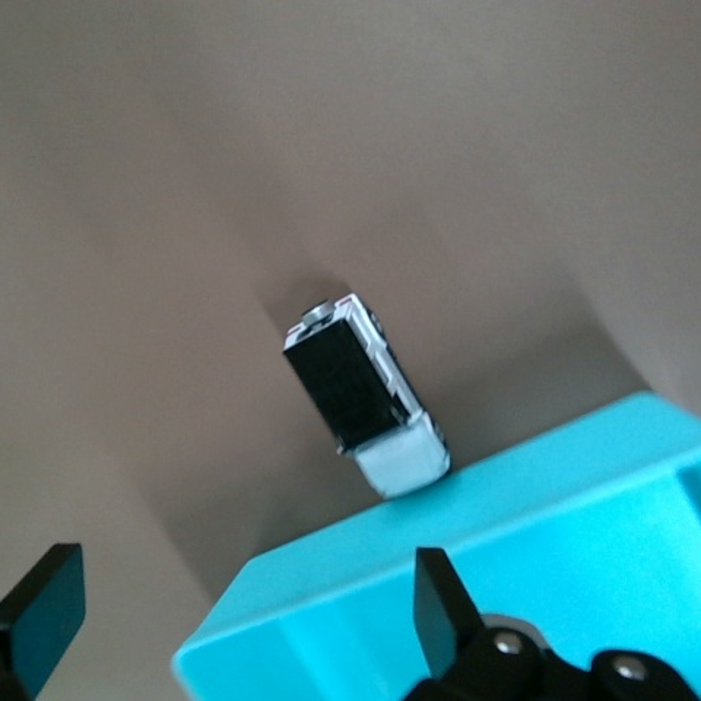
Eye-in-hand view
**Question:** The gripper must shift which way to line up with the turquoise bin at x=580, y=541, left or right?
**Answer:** right

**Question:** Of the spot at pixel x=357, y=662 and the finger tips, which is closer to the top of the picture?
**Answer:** the finger tips

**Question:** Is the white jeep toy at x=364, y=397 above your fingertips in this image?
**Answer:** yes

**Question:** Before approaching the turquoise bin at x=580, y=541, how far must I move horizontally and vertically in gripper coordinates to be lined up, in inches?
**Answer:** right: 7.2 and down: 2.8

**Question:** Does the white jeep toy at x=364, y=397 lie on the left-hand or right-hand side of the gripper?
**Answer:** right

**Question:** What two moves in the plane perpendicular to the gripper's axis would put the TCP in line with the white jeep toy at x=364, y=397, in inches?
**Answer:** right: 2.0 and up: 0.8

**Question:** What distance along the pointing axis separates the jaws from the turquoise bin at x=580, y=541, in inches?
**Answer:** 6.3

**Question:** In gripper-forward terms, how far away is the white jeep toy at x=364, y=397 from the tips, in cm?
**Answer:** 13.5

